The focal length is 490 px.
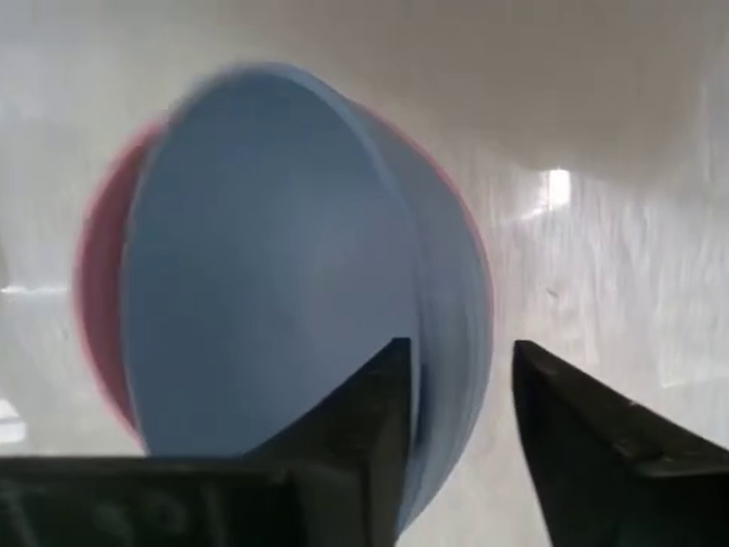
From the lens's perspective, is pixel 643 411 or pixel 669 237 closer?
pixel 643 411

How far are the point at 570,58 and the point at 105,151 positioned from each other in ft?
0.83

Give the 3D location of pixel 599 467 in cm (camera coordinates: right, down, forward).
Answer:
(3.0, 2.5, 6.0)

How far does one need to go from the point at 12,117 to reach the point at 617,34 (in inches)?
12.84

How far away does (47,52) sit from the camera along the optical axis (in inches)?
11.10

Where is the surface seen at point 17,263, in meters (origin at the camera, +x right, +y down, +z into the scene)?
(-0.190, -0.005, 0.291)

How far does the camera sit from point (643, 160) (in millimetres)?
240

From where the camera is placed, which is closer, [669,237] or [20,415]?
[669,237]

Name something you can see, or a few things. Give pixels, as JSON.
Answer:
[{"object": "blue bowl", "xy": [277, 274]}]

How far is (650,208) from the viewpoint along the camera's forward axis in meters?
0.24

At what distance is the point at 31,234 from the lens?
28.9 centimetres

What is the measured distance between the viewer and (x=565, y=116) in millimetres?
244

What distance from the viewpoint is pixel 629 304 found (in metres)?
0.24

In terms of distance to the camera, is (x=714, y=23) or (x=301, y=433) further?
(x=714, y=23)

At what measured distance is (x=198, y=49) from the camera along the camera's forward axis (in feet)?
0.88

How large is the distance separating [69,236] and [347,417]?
27.1cm

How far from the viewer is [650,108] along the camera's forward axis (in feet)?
0.78
